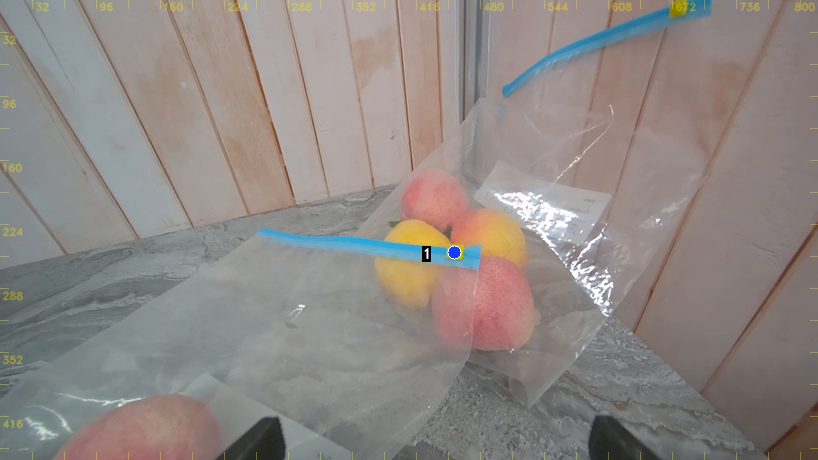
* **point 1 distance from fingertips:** 0.15 m
